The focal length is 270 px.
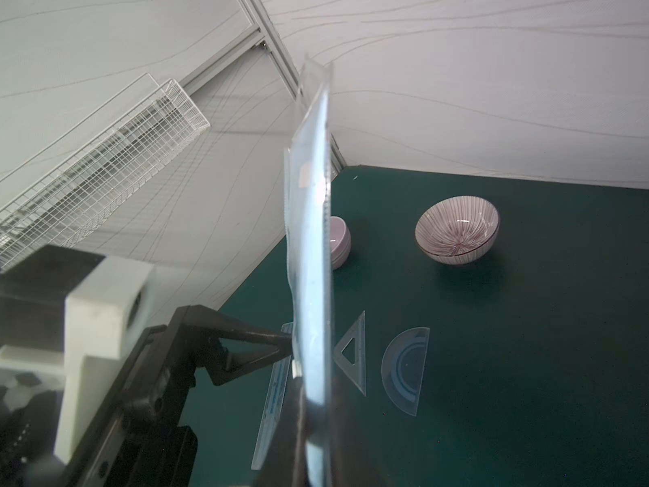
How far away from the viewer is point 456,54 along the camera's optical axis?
43.2 cm

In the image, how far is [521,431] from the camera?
28.0 centimetres

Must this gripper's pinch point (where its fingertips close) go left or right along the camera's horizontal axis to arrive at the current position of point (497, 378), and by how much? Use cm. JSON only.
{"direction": "right", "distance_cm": 19.6}

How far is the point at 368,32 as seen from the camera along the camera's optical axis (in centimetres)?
49.7

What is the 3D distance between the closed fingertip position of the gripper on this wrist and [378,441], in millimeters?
299

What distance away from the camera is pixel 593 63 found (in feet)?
1.12

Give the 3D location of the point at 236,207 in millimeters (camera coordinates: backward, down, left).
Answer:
(-683, -85, 223)

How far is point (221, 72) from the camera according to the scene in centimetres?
59.8

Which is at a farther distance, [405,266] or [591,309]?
[405,266]

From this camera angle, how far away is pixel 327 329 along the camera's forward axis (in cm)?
9.0

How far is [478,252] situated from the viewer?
38.1 centimetres

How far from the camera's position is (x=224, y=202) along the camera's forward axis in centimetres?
66.4

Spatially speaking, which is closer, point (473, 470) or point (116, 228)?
point (473, 470)

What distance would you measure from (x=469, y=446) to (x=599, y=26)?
1.498 feet

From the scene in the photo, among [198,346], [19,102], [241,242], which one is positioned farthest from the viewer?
[241,242]

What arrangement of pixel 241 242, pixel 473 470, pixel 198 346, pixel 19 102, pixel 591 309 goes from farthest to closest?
pixel 241 242
pixel 19 102
pixel 591 309
pixel 473 470
pixel 198 346

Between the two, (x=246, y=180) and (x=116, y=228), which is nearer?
(x=116, y=228)

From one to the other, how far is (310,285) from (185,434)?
0.383 feet

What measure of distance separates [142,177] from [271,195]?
29.5 cm

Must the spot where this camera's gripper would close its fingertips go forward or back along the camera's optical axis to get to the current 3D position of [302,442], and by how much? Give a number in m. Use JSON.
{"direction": "back", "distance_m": 0.027}

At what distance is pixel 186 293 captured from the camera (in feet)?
2.17

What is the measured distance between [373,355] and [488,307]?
0.17 meters

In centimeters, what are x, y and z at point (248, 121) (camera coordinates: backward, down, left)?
(-65.3, -27.9, 18.5)

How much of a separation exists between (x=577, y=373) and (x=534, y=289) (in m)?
0.10

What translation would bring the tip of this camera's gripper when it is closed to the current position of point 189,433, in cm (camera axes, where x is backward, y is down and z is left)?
(-4.9, 4.6, 6.9)

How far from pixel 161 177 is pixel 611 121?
0.76 meters

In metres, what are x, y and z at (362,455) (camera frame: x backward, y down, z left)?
(-0.064, 0.046, -0.008)
